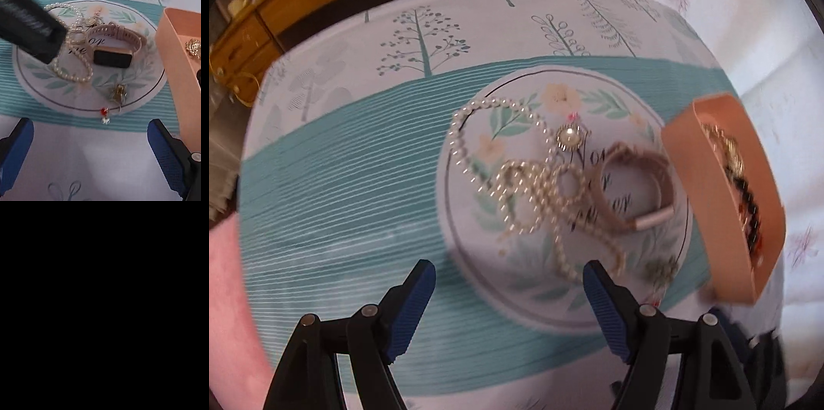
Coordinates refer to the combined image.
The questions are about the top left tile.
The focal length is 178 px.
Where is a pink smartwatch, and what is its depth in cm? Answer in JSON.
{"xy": [112, 52], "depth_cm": 18.0}
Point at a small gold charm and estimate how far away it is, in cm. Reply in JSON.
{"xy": [117, 95], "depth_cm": 17.7}
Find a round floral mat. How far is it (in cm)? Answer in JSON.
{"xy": [142, 89], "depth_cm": 18.2}
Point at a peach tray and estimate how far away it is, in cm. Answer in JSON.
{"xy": [176, 63], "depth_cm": 17.0}
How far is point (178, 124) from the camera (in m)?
0.159
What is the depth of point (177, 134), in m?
0.153
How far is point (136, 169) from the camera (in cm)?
13.5
